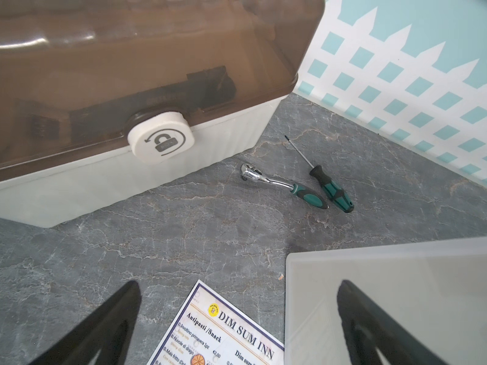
if the hand moves 0.3 metres straight ahead, does it still fall short of the green-handled screwdriver at x=336, y=194
no
To center the gripper on the green-handled screwdriver at x=336, y=194, go left or right?
Right, I think.
